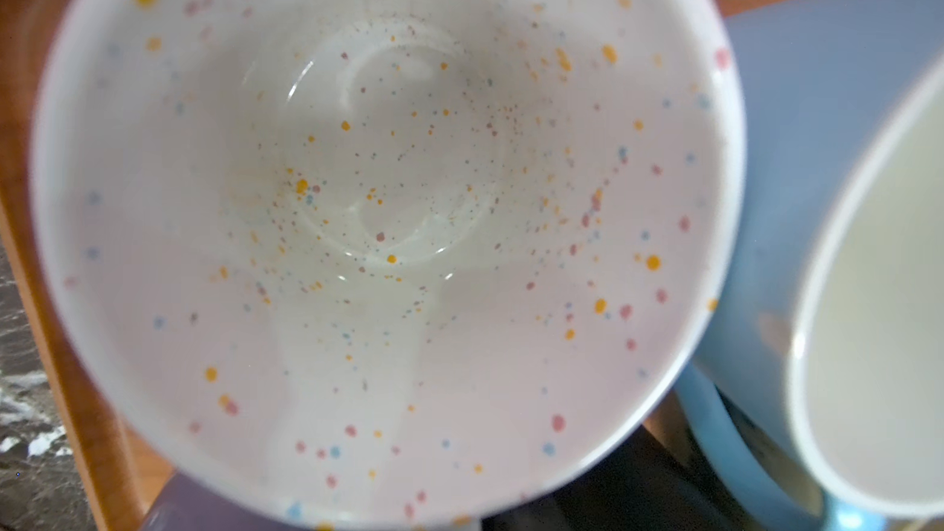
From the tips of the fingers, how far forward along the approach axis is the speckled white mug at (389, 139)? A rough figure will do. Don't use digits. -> six centimetres
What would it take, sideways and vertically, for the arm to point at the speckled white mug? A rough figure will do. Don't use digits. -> left by one centimetre; up by five centimetres
